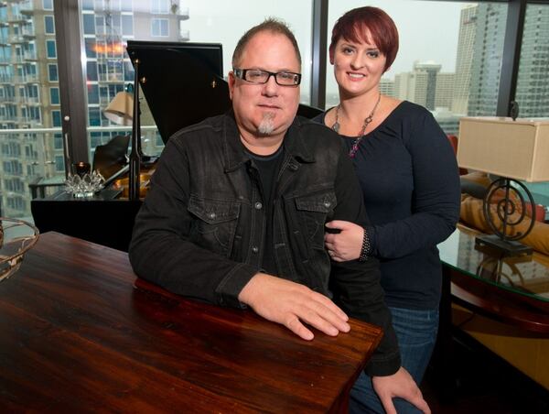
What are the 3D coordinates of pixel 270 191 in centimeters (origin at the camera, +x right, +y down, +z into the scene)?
(-1, -3, 110)

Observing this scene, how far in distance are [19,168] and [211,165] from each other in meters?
4.23

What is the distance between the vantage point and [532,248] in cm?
212

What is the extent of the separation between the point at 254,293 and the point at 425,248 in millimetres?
715

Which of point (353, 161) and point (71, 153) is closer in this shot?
point (353, 161)

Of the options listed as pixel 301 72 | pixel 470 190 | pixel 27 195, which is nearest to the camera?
pixel 301 72

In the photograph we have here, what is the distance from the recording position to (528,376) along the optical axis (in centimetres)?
202

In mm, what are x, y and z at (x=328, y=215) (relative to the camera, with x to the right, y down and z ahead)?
(130, 21, 1164)

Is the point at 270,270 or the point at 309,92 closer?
the point at 270,270

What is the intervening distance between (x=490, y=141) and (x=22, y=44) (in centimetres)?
403

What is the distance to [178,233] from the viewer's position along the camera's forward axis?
105 centimetres

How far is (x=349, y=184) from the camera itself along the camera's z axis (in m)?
1.17

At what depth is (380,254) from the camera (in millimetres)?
1232

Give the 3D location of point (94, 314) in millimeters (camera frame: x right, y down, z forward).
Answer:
(-317, 189, 842)

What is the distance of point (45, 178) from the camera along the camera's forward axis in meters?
4.62

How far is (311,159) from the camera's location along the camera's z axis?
1.11 meters

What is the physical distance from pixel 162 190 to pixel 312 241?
0.36 m

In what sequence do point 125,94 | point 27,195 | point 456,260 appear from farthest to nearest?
point 27,195 > point 125,94 > point 456,260

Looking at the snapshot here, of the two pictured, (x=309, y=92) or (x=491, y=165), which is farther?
(x=309, y=92)

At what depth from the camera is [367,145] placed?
1374 mm

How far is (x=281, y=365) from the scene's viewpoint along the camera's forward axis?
0.69 meters

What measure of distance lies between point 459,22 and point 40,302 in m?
5.66

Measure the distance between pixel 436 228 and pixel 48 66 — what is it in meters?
4.11
